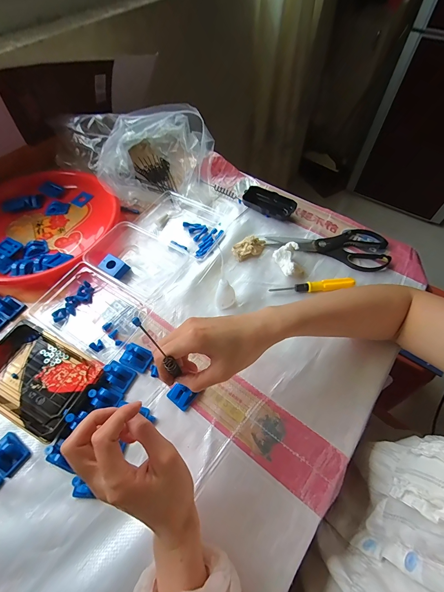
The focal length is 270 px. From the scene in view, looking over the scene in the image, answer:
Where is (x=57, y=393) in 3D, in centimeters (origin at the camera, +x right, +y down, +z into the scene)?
(-23.2, 13.8, 38.7)

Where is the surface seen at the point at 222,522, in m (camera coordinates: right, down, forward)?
(0.001, 0.253, 0.305)

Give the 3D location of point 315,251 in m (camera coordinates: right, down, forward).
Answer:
(0.179, -0.085, 0.521)

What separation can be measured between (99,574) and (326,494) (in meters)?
0.26

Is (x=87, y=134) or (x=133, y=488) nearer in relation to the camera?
(x=133, y=488)

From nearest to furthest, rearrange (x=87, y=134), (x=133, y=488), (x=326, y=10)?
(x=133, y=488) → (x=87, y=134) → (x=326, y=10)

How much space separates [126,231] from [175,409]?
13.41 inches

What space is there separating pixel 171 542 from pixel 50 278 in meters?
0.44

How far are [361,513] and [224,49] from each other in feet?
5.29

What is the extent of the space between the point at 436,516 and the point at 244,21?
1535 mm

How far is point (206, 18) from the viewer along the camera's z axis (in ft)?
3.63

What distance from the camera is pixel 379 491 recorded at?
346mm

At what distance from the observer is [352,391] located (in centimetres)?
39.0

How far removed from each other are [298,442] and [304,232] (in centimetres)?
37.8

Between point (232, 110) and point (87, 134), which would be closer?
point (87, 134)

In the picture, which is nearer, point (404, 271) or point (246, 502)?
point (246, 502)

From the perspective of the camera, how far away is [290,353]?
419mm

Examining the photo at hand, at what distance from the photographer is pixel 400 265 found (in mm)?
509

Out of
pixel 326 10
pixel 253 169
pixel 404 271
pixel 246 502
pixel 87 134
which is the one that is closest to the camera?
pixel 246 502

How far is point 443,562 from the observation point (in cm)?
22.5

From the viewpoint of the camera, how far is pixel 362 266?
506 millimetres

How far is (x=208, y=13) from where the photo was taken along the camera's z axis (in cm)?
109.0

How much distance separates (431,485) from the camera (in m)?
0.27
